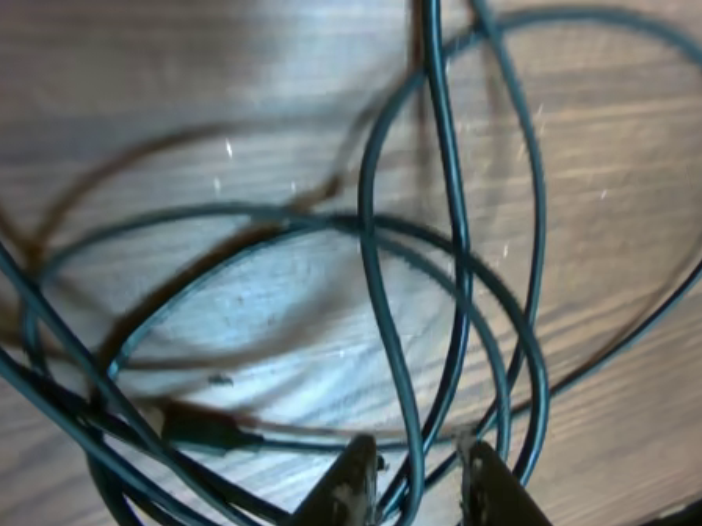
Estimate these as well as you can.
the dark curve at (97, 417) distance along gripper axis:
4.9 centimetres.
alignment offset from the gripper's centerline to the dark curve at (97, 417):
Left 10.0 centimetres, down 3.2 centimetres.
